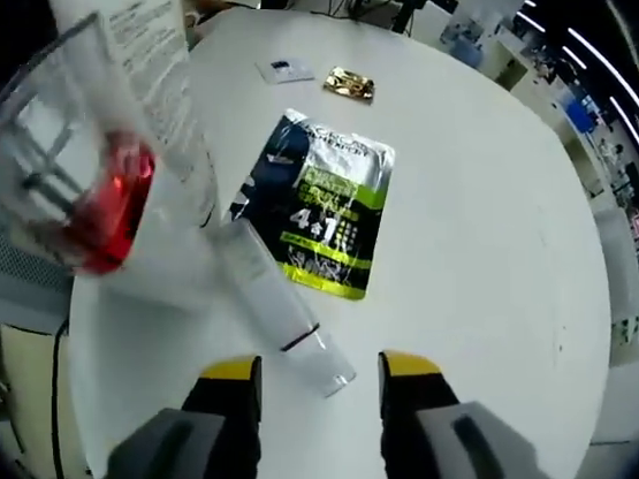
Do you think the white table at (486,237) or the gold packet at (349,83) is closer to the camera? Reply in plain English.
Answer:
Between the white table at (486,237) and the gold packet at (349,83), the lens is nearest to the white table.
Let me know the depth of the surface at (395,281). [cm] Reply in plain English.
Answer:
The z-distance from the camera to the surface at (395,281) is 18.0 cm.
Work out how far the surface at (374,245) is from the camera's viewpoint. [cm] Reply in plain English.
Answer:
Looking through the camera, the surface at (374,245) is about 18.3 cm away.
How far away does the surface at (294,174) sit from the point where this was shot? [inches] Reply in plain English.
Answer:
In camera coordinates, the surface at (294,174) has a depth of 7.6 in.
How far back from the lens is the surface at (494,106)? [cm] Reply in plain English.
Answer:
Measured from the camera, the surface at (494,106) is 37.1 cm away.
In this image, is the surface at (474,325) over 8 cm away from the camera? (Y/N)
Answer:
Y.
